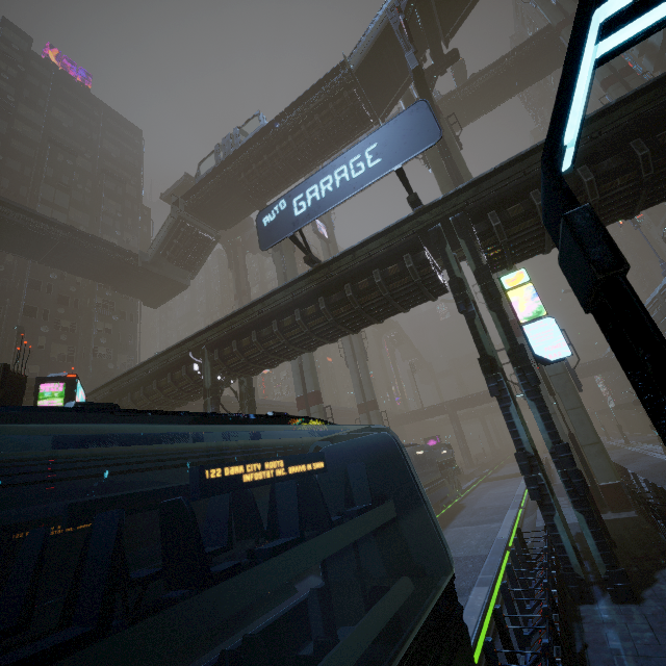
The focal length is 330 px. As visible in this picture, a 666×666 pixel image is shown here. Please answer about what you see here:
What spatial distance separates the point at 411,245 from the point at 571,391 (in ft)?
39.9

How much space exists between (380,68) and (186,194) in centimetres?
1917

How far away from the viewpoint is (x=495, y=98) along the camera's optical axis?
40.2m

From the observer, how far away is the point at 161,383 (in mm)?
19281

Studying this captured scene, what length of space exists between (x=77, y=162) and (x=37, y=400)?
1829 inches

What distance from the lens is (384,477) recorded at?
22.2ft

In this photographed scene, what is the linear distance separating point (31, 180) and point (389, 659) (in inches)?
2054

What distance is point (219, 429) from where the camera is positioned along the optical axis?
4.12 m

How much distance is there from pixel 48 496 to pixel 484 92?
5122cm

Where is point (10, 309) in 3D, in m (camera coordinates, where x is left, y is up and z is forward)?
(30.42, 2.21, 31.45)

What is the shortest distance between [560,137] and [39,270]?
44.7 meters

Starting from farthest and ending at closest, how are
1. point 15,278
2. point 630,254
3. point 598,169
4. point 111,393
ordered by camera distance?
point 630,254, point 15,278, point 111,393, point 598,169

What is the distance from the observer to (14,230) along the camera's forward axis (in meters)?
26.0

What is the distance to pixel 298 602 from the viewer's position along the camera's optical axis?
6.12 m

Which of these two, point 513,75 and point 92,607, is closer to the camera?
point 92,607

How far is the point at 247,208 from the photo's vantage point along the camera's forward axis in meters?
32.5

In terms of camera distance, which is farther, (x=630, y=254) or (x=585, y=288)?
(x=630, y=254)

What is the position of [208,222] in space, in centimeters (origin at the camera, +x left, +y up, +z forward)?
(1284, 1144, 3438)

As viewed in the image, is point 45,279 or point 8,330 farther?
point 45,279

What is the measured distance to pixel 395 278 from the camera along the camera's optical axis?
13062mm

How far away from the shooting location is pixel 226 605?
2582 millimetres

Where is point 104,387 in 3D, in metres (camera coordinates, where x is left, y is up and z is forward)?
(14.73, -3.52, 21.47)

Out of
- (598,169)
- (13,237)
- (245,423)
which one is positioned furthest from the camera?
(13,237)
